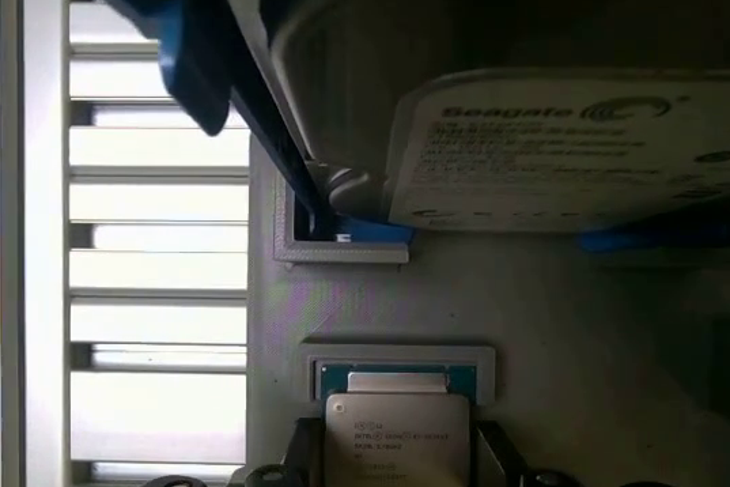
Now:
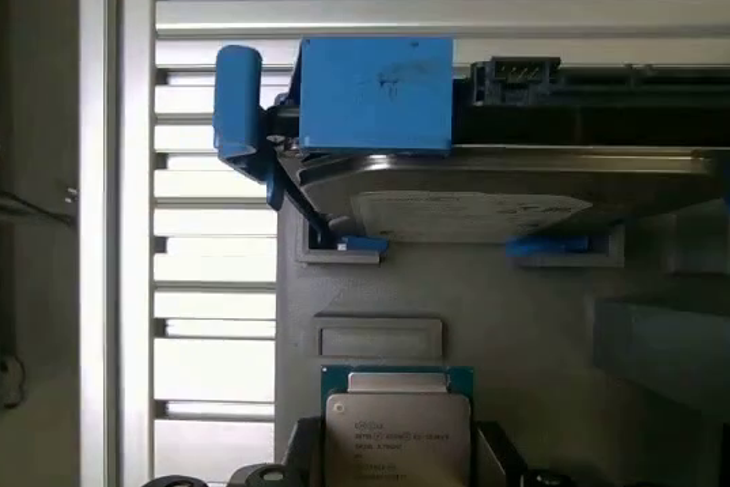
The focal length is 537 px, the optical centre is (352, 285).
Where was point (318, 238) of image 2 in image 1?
[310, 225]
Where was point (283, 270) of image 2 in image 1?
[257, 268]
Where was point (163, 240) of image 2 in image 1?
[85, 229]
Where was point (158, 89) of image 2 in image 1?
[74, 7]
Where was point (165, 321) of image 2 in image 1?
[88, 346]
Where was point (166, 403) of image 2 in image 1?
[90, 464]
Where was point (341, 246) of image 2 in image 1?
[343, 238]
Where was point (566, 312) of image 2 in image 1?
[671, 334]
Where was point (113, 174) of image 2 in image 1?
[11, 134]
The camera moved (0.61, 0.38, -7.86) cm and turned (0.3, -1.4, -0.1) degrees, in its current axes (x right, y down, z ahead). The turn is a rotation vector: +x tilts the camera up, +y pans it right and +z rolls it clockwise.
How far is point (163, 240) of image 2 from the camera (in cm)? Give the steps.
Same point in image 1: (85, 229)
Lens distortion: small
Without the rotation = (85, 229) rotated by (-0.3, 1.4, 0.1) degrees = (101, 232)
Disparity in x = 101 - 163 = -62 px
Pixels from centre = 101 - 352 = -251 px
Depth = (focal length * move right - pixels from centre * move ahead) / disparity = (537 * 0.61 - (-251) * (-7.86)) / (-62) = (327.57 - 1972.86) / (-62) = -1645.29 / (-62) = 26.5 cm
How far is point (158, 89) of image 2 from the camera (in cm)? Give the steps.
Same point in image 1: (74, 7)
Lens distortion: small
Without the rotation = (74, 7) rotated by (-0.3, 1.4, 0.1) degrees = (92, 13)
Disparity in y = 13 - 89 = -76 px
Pixels from centre = 13 - 285 = -272 px
Depth = (focal length * move down - pixels from centre * move ahead) / disparity = (537 * 0.38 - (-272) * (-7.86)) / (-76) = (204.06 - 2137.92) / (-76) = -1933.86 / (-76) = 25.4 cm
